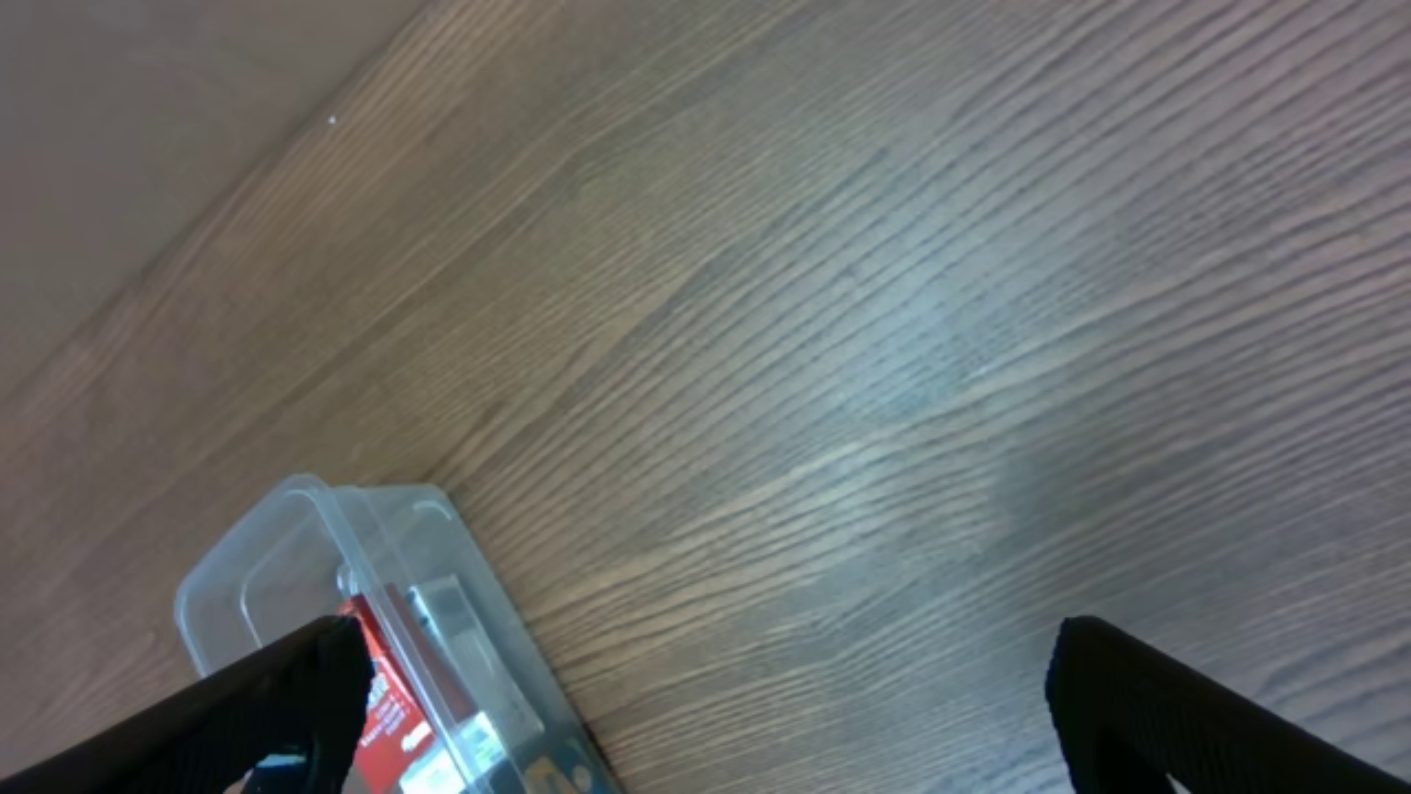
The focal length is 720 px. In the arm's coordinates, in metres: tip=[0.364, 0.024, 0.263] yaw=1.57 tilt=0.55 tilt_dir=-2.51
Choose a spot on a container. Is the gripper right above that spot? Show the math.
Container: pixel (364, 552)
Spot straight below the gripper: (893, 469)
Error right in the picture ≈ -0.253 m
Error up in the picture ≈ -0.045 m
Picture right, in the arm's axes = (cos(yaw), sin(yaw)) = (cos(1.57), sin(1.57)) = (0.001, 1.000)
Picture up, in the arm's axes = (-sin(yaw), cos(yaw)) = (-1.000, 0.001)
Move = error right * picture right + error up * picture up = -0.253 * (0.001, 1.000) + (-0.045) * (-1.000, 0.001) = (0.045, -0.253) m
Goal = tip + move = (0.364, 0.024) + (0.045, -0.253) = (0.409, -0.229) m
Length of the move = sqrt(0.045^2 + (-0.253)^2) = 0.257 m
Lined up (within 0.02 m)? 0.257 >= 0.02, so no
